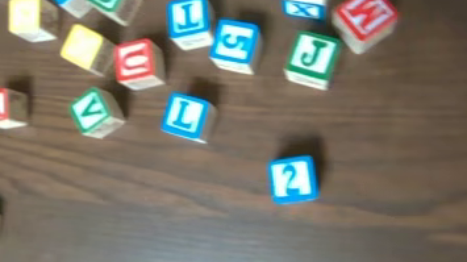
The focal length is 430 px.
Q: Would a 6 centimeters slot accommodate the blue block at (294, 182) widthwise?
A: Yep
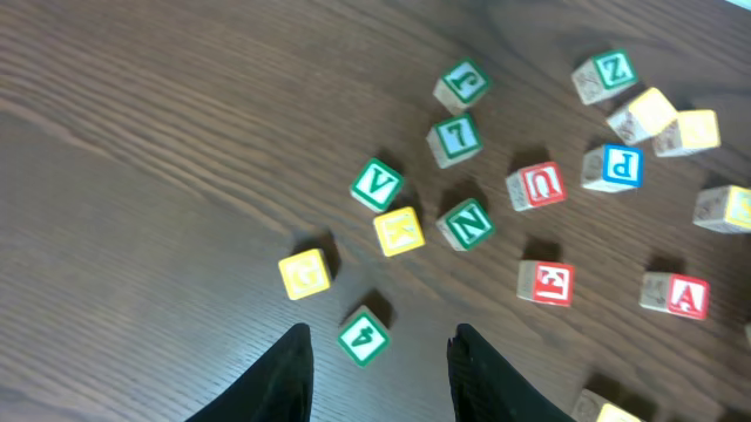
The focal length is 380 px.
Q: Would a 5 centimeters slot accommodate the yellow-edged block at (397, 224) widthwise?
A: Yep
